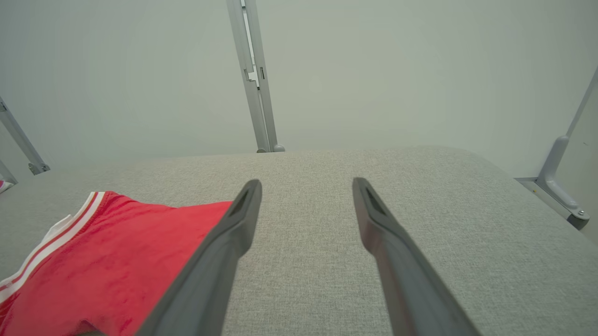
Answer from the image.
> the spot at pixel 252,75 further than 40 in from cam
no
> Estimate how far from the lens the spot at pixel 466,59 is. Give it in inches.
about 24.8 in
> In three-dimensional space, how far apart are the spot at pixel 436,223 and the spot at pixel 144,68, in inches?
about 34.5 in
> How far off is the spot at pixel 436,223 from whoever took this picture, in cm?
about 27.6 cm
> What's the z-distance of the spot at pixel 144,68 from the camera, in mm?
about 715 mm
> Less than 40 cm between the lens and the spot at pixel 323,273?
yes
